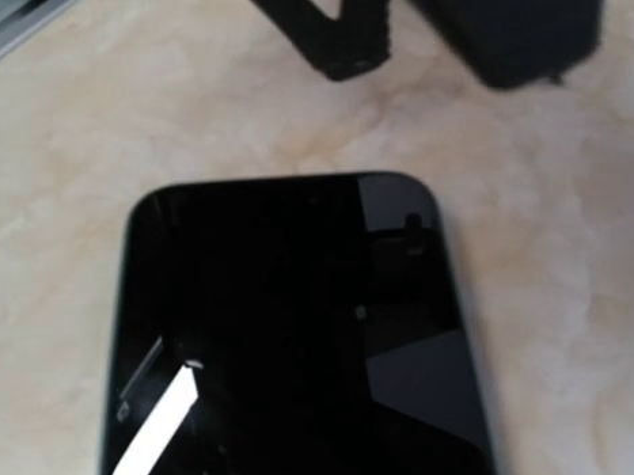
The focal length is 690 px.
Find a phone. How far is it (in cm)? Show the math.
Location: (296, 455)
Edges: (109, 390), (478, 390)
Size in pixels = 478 - 109 = 369 px
Real size: about 6.9 cm
Depth = focal length * real size / size in pixels = 690 * 6.9 / 369 = 12.9 cm
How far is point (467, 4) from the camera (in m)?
0.068
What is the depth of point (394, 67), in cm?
20.5
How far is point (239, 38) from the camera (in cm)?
21.6
